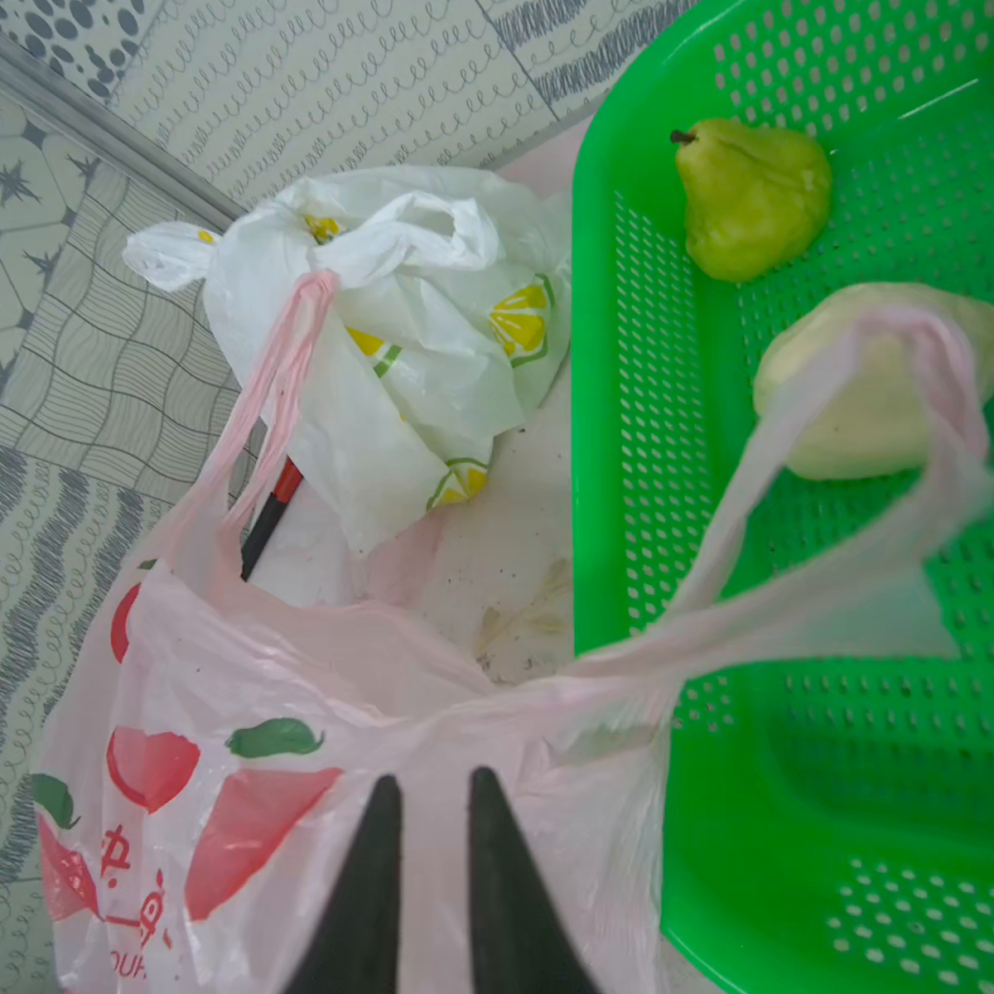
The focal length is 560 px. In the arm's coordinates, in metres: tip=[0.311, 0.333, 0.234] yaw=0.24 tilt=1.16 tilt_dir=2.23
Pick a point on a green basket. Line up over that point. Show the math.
Green basket: at (934, 826)
Going straight down, the gripper lands at: (754, 822)
Gap right in the image ≈ 0.050 m
Gap up in the image ≈ -0.001 m
Image right, in the arm's axes = (cos(yaw), sin(yaw)) = (cos(0.24), sin(0.24)) = (0.971, 0.238)
Image up, in the arm's axes = (-sin(yaw), cos(yaw)) = (-0.238, 0.971)
Move = gap right × image right + gap up × image up = 0.050 × (0.971, 0.238) + (-0.001) × (-0.238, 0.971) = (0.049, 0.011) m
Goal = tip + move = (0.311, 0.333) + (0.049, 0.011) = (0.360, 0.344) m
Length of the move = √(0.049² + 0.011²) = 0.050 m
Lined up before the move (within 0.02 m)? 0.050 ≥ 0.02, so no
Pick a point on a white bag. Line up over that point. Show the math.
White bag: at (443, 346)
Going straight down, the gripper lands at: (754, 822)
Gap right in the image ≈ -0.086 m
Gap up in the image ≈ 0.225 m
Image right, in the arm's axes = (cos(yaw), sin(yaw)) = (cos(0.24), sin(0.24)) = (0.971, 0.238)
Image up, in the arm's axes = (-sin(yaw), cos(yaw)) = (-0.238, 0.971)
Move = gap right × image right + gap up × image up = -0.086 × (0.971, 0.238) + 0.225 × (-0.238, 0.971) = (-0.137, 0.198) m
Goal = tip + move = (0.311, 0.333) + (-0.137, 0.198) = (0.174, 0.531) m
Length of the move = √((-0.137)² + 0.198²) = 0.241 m
Lined up before the move (within 0.02 m)? 0.241 ≥ 0.02, so no
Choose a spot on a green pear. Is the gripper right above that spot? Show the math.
Green pear: at (758, 174)
Going straight down, the gripper lands at: (754, 822)
Gap right in the image ≈ 0.078 m
Gap up in the image ≈ 0.244 m
Image right, in the arm's axes = (cos(yaw), sin(yaw)) = (cos(0.24), sin(0.24)) = (0.971, 0.238)
Image up, in the arm's axes = (-sin(yaw), cos(yaw)) = (-0.238, 0.971)
Move = gap right × image right + gap up × image up = 0.078 × (0.971, 0.238) + 0.244 × (-0.238, 0.971) = (0.018, 0.255) m
Goal = tip + move = (0.311, 0.333) + (0.018, 0.255) = (0.329, 0.588) m
Length of the move = √(0.018² + 0.255²) = 0.256 m
Lined up (within 0.02 m)? 0.256 ≥ 0.02, so no
